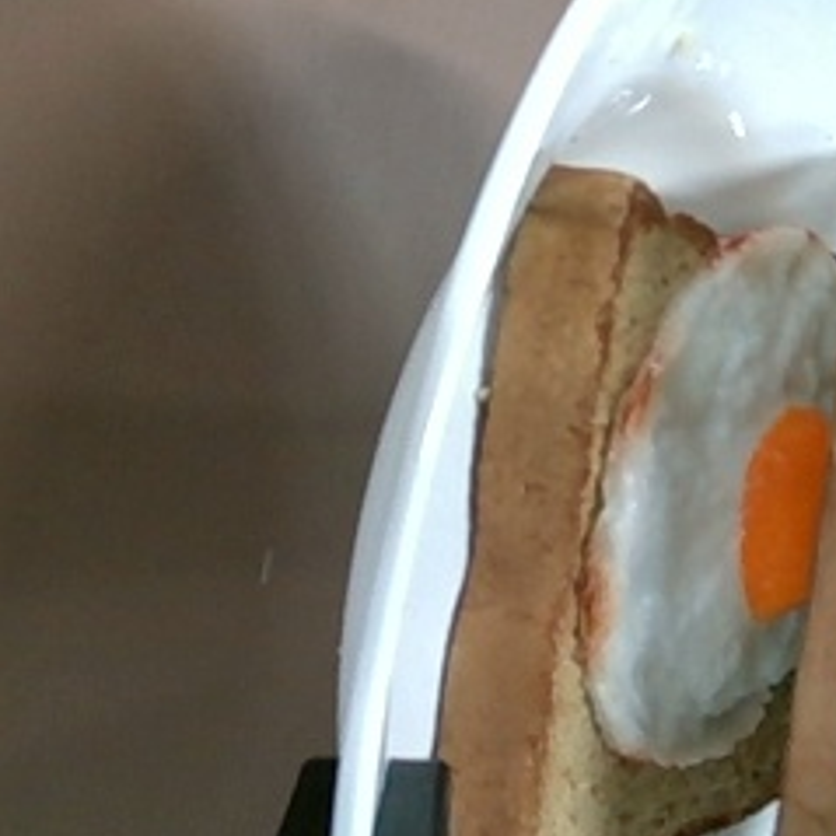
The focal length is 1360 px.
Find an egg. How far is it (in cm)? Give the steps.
Location: (715, 466)
Edges: (673, 765), (747, 235)
Size in the image = √((747 - 673)² + (765 - 235)²) = 535 px
Real size ≈ 7.2 cm
Distance from the camera = focal length × real size / size in the image = 1360 × 7.2 / 535 = 18.3 cm
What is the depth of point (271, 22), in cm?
24.9
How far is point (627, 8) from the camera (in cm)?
17.0
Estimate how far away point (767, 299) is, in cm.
18.6
